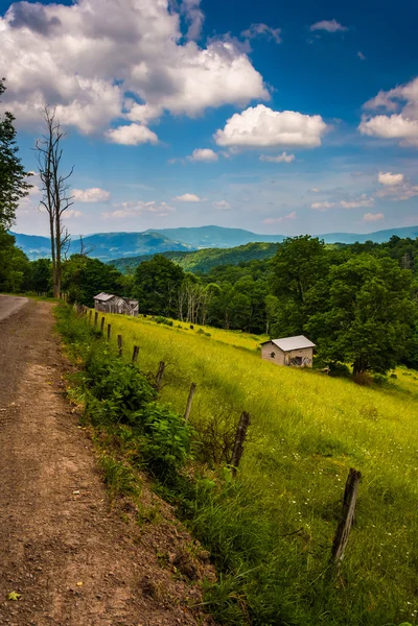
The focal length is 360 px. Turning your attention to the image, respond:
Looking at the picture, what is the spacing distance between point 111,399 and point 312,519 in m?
4.59

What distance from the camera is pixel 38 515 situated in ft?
13.9

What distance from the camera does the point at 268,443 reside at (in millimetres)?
9766

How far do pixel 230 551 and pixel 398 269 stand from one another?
122 ft

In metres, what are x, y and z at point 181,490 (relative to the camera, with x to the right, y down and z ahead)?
(-0.43, 2.80, 5.57)

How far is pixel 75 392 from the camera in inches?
328

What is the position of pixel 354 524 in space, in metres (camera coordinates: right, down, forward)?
(2.75, 3.99, 6.70)

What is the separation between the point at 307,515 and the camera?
6.68 m

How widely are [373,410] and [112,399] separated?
1478 cm

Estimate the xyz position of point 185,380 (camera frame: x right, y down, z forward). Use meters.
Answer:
(-0.91, 2.62, 13.80)

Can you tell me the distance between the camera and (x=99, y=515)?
175 inches

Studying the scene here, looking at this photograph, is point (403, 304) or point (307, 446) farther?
point (403, 304)

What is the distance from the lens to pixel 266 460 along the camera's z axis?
860 centimetres

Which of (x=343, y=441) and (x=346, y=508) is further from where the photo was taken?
(x=343, y=441)

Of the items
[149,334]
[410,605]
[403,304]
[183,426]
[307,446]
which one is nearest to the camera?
[410,605]

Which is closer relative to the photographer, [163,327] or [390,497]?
[390,497]

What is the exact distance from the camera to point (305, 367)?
39.2 m

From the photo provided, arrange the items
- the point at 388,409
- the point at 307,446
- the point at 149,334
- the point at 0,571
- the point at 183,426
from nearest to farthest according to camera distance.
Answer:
1. the point at 0,571
2. the point at 183,426
3. the point at 307,446
4. the point at 388,409
5. the point at 149,334

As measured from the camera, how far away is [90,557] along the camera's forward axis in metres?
3.78

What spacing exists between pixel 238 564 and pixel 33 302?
30388 millimetres

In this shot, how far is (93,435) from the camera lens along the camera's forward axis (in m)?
6.50

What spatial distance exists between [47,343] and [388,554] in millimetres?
12562

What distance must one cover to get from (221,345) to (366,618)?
117ft
